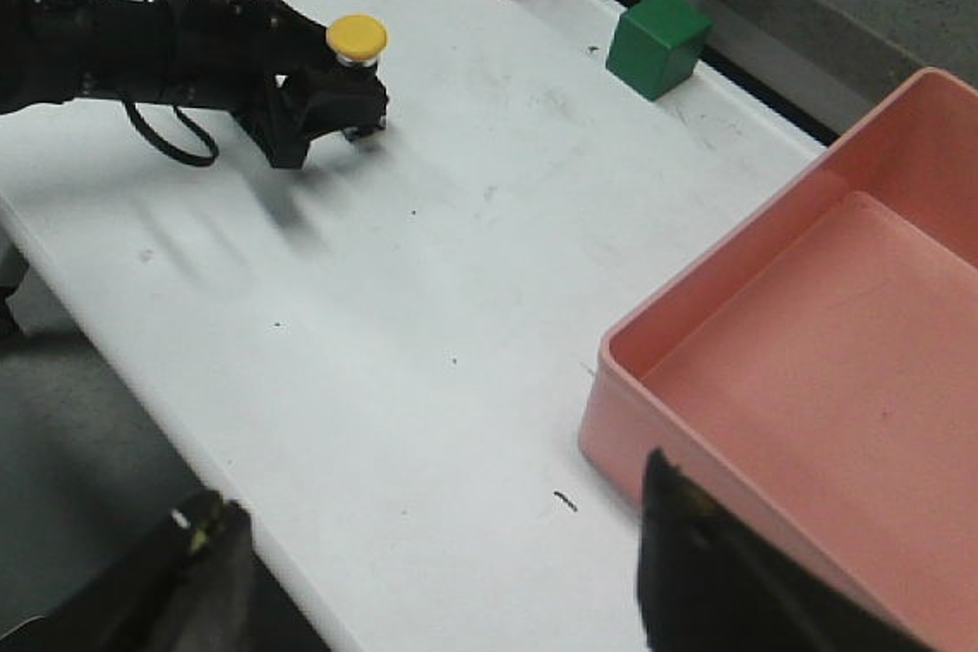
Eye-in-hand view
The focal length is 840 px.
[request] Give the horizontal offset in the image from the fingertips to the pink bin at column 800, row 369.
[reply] About 21.4 centimetres right.
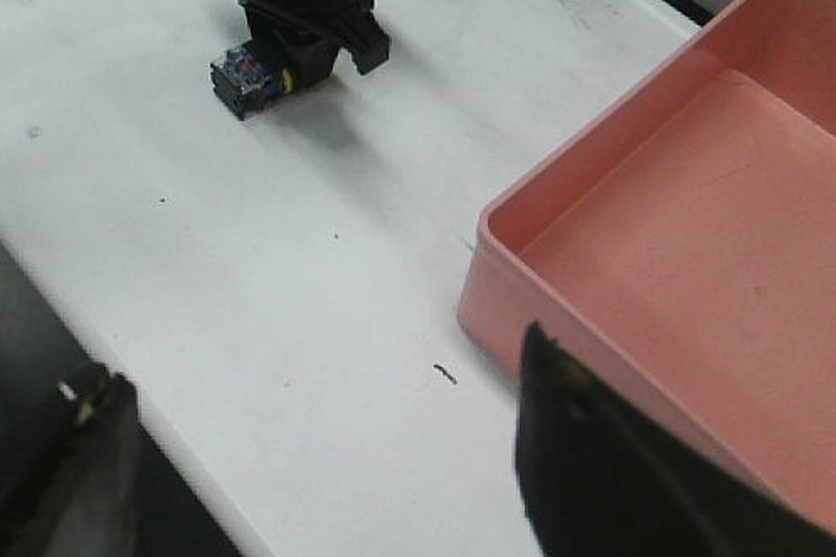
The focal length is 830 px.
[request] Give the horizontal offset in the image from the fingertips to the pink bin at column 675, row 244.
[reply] About 21.5 centimetres right.
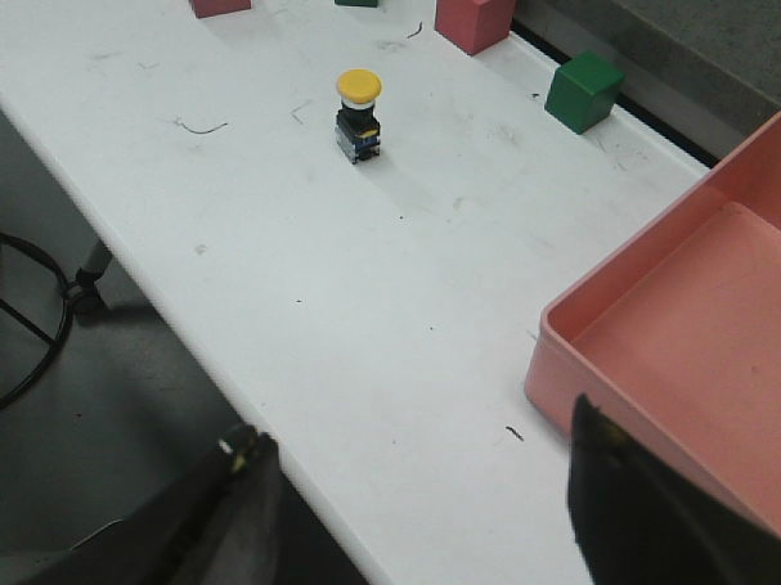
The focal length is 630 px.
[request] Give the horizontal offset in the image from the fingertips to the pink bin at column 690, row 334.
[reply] About 21.4 centimetres right.
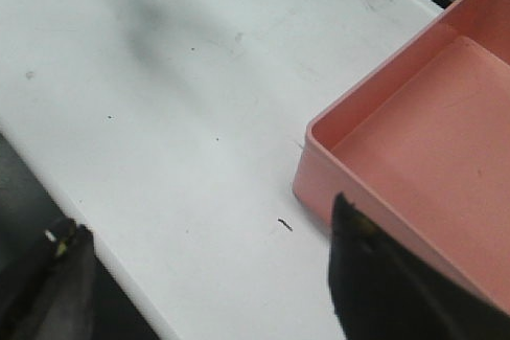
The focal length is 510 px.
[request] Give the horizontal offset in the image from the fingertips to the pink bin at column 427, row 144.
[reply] About 21.5 centimetres right.
